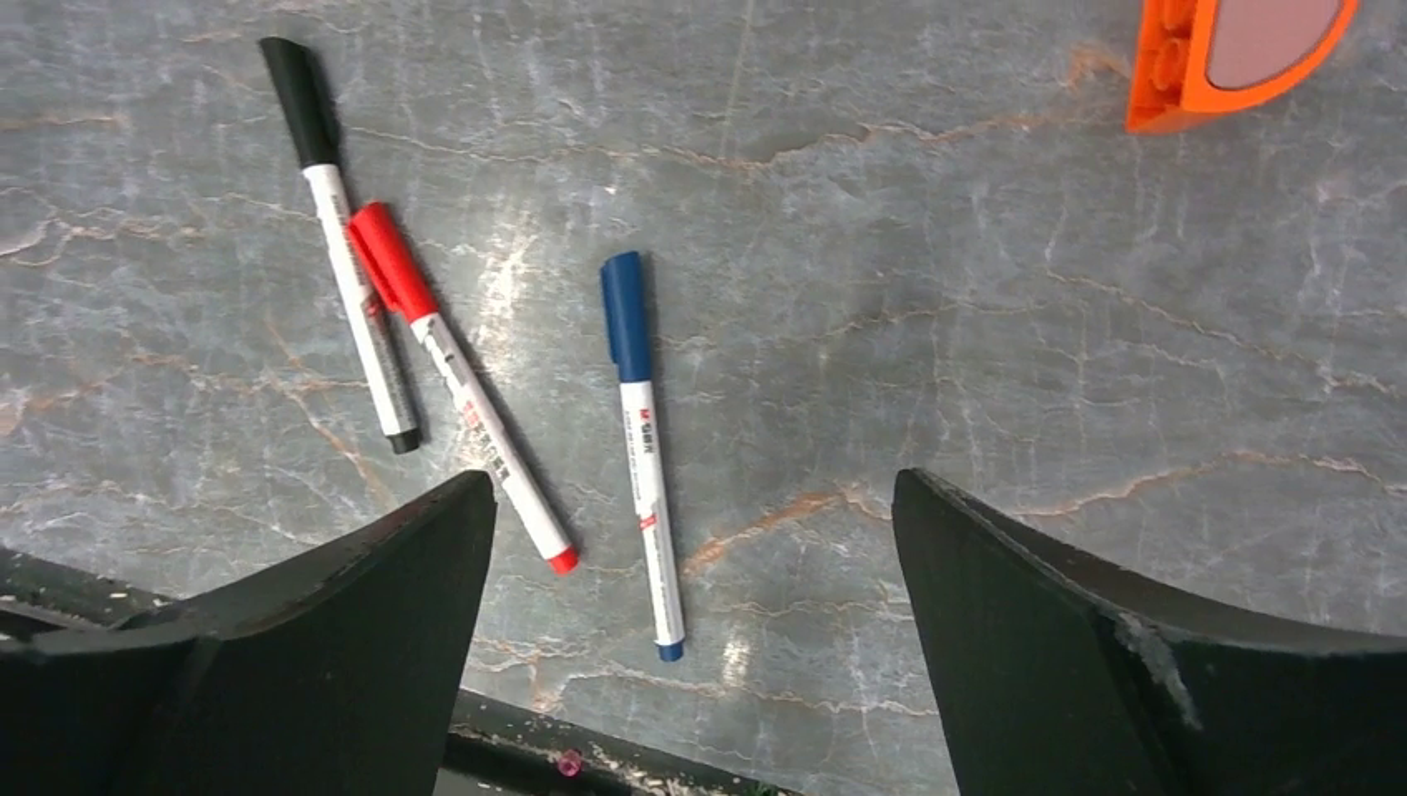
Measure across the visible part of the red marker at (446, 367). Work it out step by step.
True span ≈ 13.9 cm
Edges: (360, 210), (560, 573)
Span in pixels = √((560 − 360)² + (573 − 210)²) = 414 px
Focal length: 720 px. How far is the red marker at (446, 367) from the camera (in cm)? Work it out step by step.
Depth = focal length × true span / span in pixels = 720 × 13.9 / 414 = 24.2 cm
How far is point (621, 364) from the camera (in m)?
0.234
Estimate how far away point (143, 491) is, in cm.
27.2
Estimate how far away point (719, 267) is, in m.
0.236
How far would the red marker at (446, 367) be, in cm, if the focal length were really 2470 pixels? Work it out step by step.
Depth = focal length × true span / span in pixels = 2470 × 13.9 / 414 = 82.9 cm
